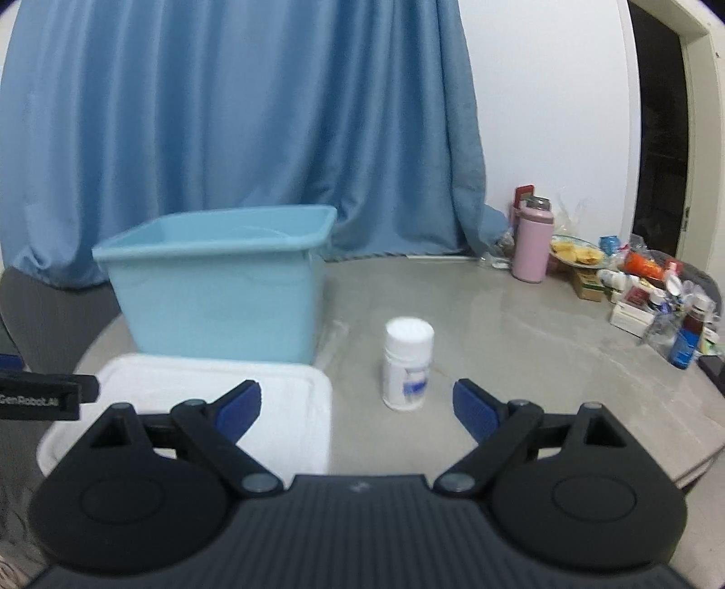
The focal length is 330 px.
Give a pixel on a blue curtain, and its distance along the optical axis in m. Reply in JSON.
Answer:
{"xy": [227, 113], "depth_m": 0.689}

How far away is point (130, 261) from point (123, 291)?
51mm

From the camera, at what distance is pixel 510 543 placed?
0.128 ft

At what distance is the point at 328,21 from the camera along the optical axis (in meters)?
0.58

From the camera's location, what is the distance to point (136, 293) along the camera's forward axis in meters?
0.36

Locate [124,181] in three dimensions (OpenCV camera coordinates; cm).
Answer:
(-65.2, -34.0, 72.5)

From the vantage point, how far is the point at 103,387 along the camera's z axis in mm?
333

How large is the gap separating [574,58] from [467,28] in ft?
1.26

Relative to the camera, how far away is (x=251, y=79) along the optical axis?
65.8cm

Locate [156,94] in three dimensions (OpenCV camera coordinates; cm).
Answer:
(-52.8, -54.6, 63.3)

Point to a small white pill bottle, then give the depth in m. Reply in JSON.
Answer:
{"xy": [408, 365], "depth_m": 0.319}

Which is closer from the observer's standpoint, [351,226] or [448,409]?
[448,409]

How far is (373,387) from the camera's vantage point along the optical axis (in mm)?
387

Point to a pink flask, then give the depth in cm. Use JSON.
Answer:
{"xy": [533, 244], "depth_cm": 66.2}

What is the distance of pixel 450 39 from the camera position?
606 millimetres

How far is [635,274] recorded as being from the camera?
580mm

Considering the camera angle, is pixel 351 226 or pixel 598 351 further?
pixel 351 226

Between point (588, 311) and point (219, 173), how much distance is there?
0.90 meters

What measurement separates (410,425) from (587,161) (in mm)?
1031

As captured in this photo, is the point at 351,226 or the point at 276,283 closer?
the point at 276,283
